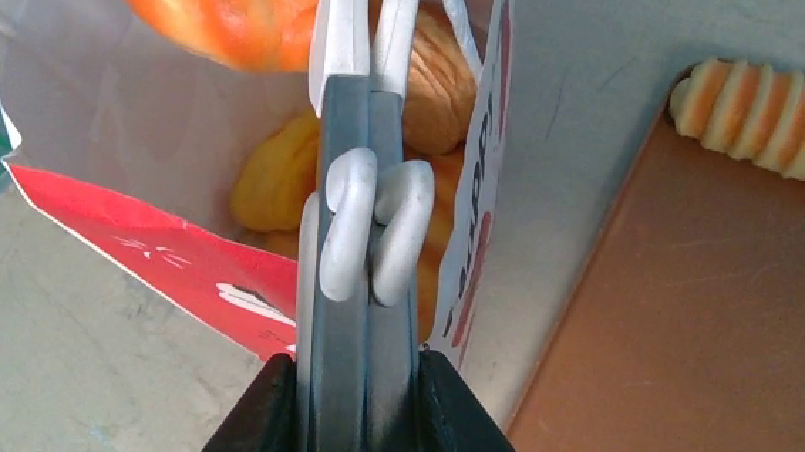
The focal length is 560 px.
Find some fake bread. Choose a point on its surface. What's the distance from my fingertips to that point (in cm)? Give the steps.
Where the fingertips would meet: at (358, 381), depth ≈ 9.6 cm
Fake bread: at (743, 108), depth ≈ 33.3 cm
Ahead = object depth - fingertip depth = 33.3 - 9.6 = 23.7 cm
Right of the fingertips ≈ 23.6 cm
Down from the fingertips ≈ -8.3 cm
Distance = √(ahead² + right² + down²) = √(23.7² + 23.6² + (-8.3)²) = 34.5 cm
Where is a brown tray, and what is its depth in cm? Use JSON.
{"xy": [660, 414], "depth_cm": 31.1}
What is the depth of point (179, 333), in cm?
38.8
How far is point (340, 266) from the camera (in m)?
0.082
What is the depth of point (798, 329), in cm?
31.5
